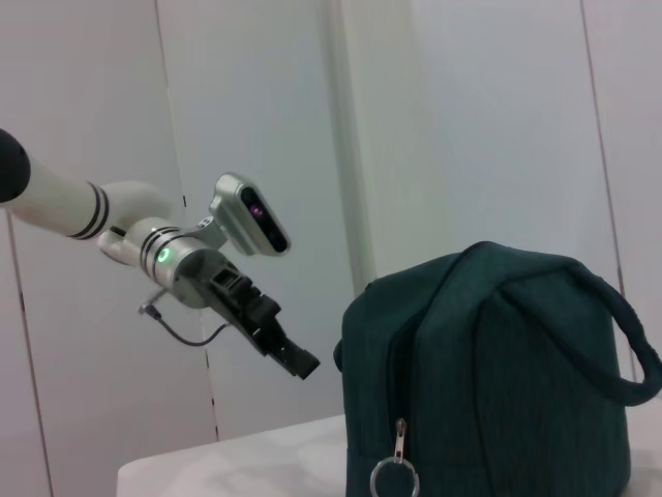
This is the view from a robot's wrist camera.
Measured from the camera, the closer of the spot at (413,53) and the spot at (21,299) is the spot at (413,53).
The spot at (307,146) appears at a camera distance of 4.6 feet.
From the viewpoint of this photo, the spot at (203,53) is 4.6 feet away.
